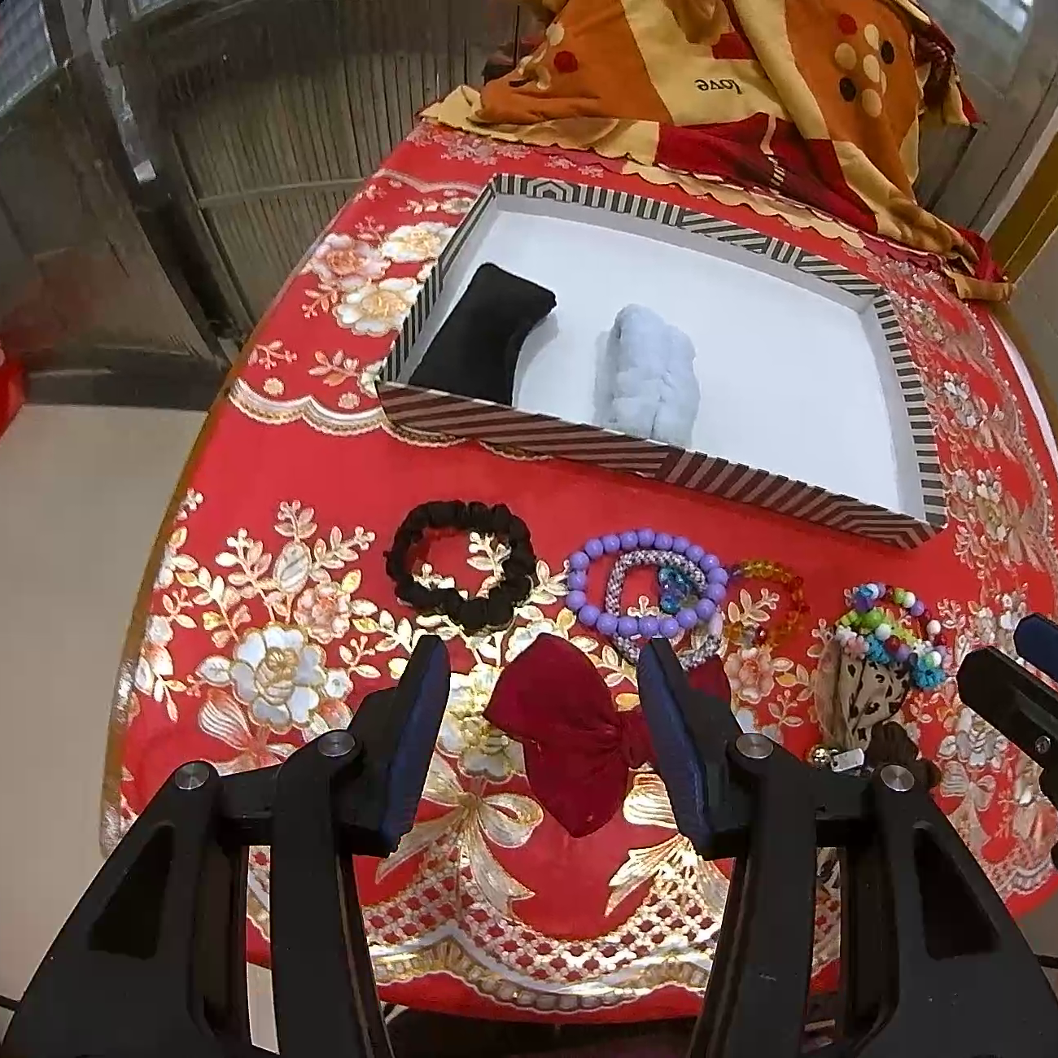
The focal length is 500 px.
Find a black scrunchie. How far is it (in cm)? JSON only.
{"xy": [496, 611], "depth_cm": 22.1}
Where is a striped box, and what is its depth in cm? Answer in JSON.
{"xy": [418, 409], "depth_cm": 24.3}
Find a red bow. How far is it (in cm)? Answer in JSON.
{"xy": [549, 699], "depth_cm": 19.6}
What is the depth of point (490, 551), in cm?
24.0
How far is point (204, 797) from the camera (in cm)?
5.9
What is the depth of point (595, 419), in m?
0.270
